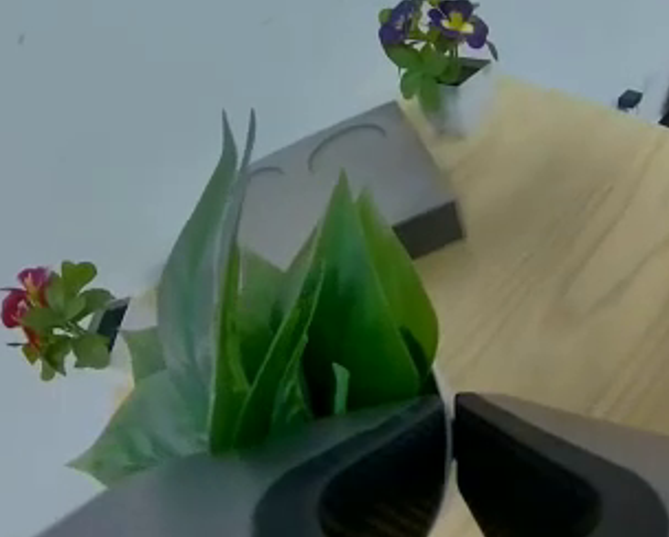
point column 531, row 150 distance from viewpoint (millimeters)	274
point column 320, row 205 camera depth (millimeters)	289
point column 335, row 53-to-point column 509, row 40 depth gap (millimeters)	64
